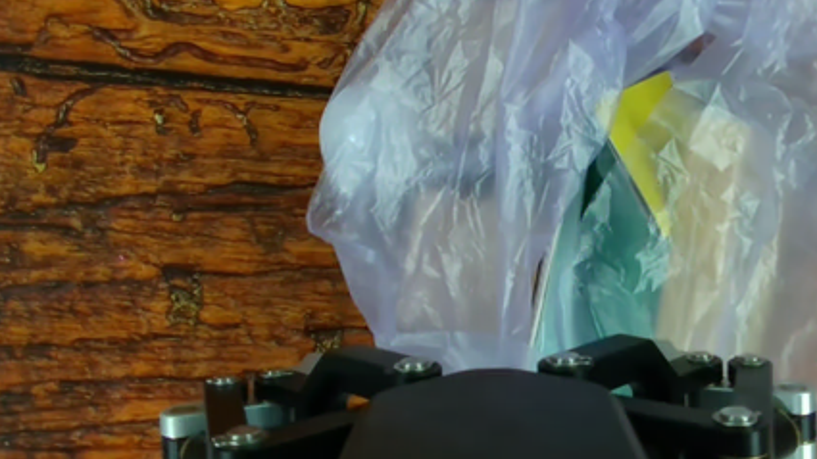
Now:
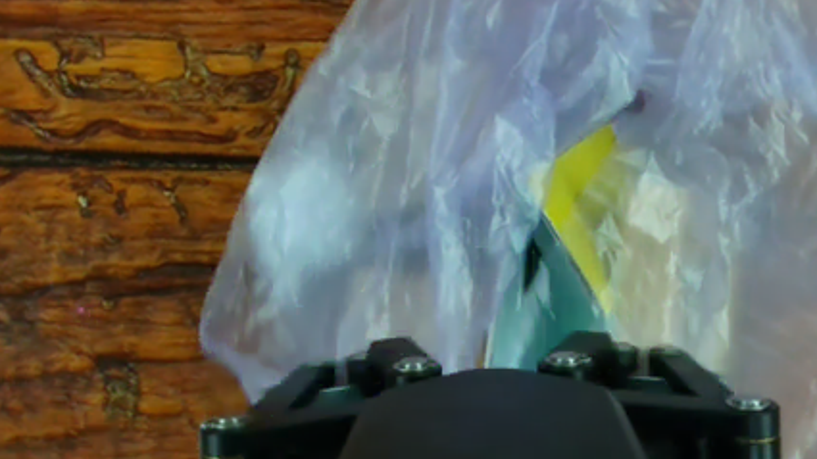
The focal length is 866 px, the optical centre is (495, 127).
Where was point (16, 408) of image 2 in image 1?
[83, 310]
